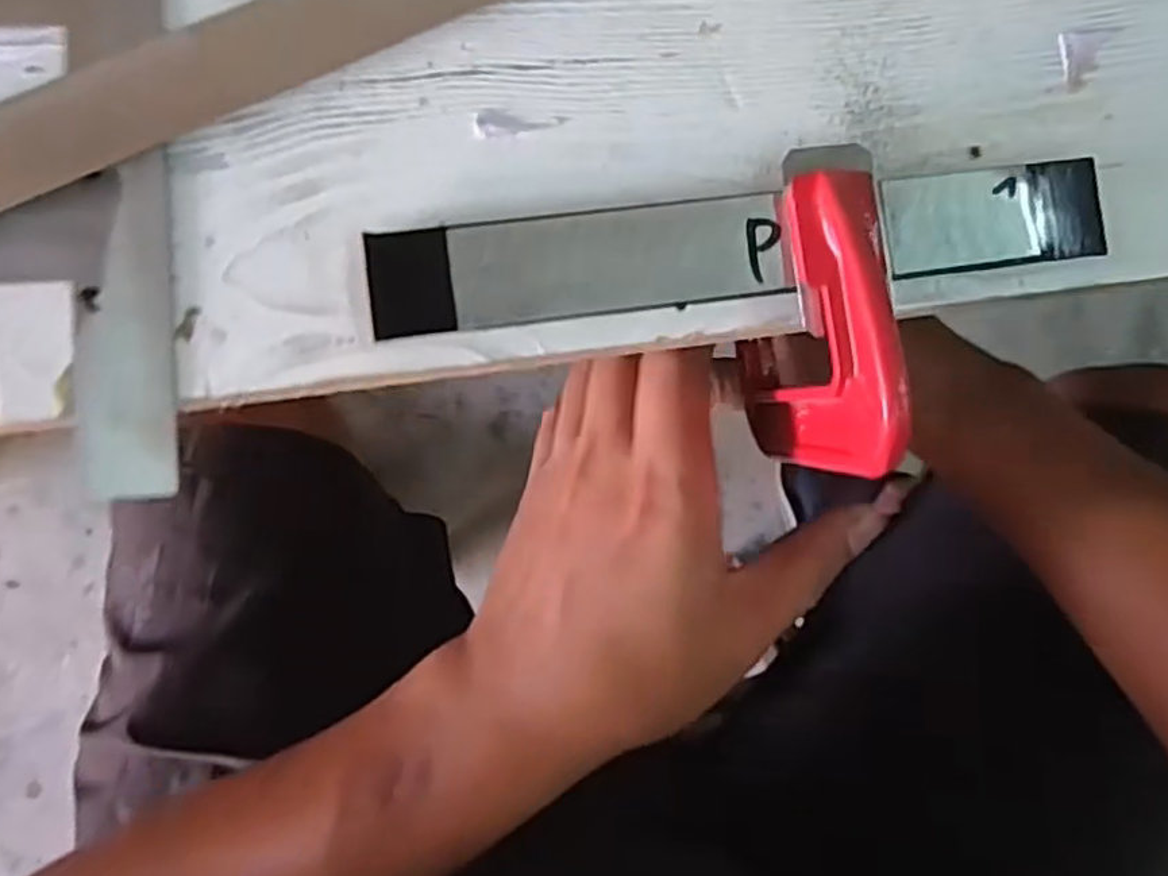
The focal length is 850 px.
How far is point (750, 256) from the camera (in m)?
0.22
